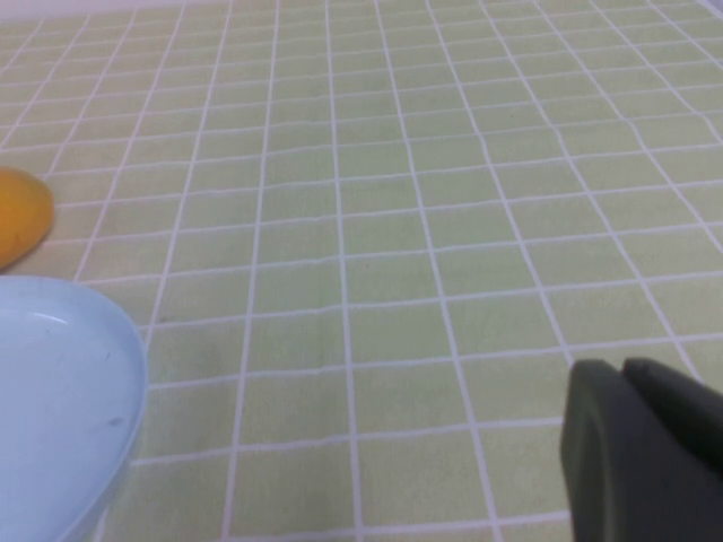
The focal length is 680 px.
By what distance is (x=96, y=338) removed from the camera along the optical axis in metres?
0.333

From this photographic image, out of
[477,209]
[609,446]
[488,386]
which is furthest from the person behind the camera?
[477,209]

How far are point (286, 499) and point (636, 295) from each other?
203mm

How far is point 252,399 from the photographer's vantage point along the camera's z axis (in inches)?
12.28

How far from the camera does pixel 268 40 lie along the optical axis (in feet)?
2.082

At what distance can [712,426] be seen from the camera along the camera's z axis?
0.092 m

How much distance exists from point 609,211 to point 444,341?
5.77 inches

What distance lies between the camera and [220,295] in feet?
1.204

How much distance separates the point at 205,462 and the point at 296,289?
0.366ft

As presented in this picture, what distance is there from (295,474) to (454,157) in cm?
26.0

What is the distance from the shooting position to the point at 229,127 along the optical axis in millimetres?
512

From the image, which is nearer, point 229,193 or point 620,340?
point 620,340

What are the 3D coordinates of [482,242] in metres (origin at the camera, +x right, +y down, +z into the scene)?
(0.070, -0.025, 0.390)

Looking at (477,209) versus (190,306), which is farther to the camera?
(477,209)

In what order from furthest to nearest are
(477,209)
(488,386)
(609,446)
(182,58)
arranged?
(182,58)
(477,209)
(488,386)
(609,446)

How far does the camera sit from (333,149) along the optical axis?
18.88 inches

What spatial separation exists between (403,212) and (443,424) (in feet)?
0.522

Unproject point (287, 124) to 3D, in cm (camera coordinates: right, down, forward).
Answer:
(-5.4, -12.0, 51.0)

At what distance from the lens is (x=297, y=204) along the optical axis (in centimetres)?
43.0

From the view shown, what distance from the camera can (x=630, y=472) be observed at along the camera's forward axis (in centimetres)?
8.1

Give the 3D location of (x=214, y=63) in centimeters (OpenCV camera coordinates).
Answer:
(-12.6, -19.3, 60.0)

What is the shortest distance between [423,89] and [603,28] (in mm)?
191

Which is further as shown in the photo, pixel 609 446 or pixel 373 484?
pixel 373 484
